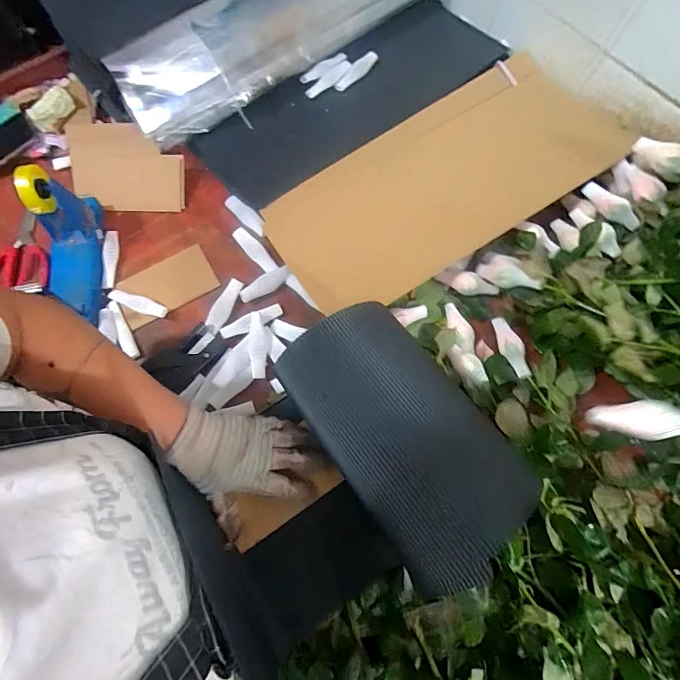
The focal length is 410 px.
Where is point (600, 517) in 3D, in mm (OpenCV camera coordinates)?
(267, 184, 448)

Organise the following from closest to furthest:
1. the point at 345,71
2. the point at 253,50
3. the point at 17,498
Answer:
the point at 17,498 < the point at 253,50 < the point at 345,71

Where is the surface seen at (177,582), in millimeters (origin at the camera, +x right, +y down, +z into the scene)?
(-103, 152, 249)

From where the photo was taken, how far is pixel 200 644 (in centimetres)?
23.3

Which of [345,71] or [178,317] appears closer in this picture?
[178,317]

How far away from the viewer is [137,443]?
1.009ft

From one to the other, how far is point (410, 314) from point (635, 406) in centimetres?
25.9

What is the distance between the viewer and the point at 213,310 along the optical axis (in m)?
0.551

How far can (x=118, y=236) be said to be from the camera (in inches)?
22.45

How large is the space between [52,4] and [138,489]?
2.498 feet

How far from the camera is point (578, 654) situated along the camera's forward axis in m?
0.365

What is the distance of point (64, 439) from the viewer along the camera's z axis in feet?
0.840

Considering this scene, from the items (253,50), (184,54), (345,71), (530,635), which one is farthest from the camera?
(345,71)

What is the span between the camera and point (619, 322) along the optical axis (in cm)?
44.8

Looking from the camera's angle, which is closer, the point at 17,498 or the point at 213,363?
the point at 17,498

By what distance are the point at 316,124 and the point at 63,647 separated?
746 millimetres

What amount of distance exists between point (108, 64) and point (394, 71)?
1.513ft

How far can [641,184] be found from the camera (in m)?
0.591

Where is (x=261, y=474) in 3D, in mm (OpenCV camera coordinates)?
(-82, 137, 411)

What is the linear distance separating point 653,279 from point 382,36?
1.960 ft

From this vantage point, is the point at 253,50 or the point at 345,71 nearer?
the point at 253,50

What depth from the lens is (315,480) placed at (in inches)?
17.03

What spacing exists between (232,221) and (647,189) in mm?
588
